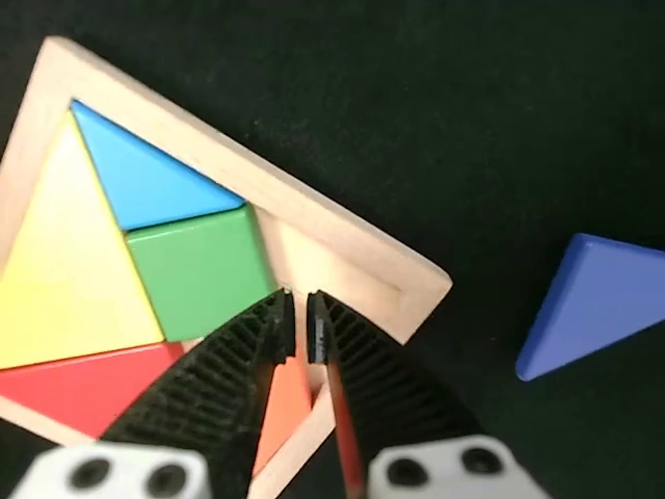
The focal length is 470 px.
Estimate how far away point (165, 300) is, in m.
0.144
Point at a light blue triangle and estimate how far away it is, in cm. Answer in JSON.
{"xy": [151, 189], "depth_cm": 13.1}
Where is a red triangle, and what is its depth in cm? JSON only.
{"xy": [81, 392], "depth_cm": 15.8}
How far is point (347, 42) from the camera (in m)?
0.119
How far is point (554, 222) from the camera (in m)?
0.136
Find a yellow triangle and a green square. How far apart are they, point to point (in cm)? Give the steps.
Yellow triangle: at (73, 295), depth ≈ 14.5 cm
Green square: at (202, 267), depth ≈ 14.0 cm
Gap across the image ≈ 4.2 cm
Depth gap = 14.5 − 14.0 = 0.5 cm
Total distance = √(gap across the image² + depth gap²) = √(4.2² + 0.5²) = 4.2 cm
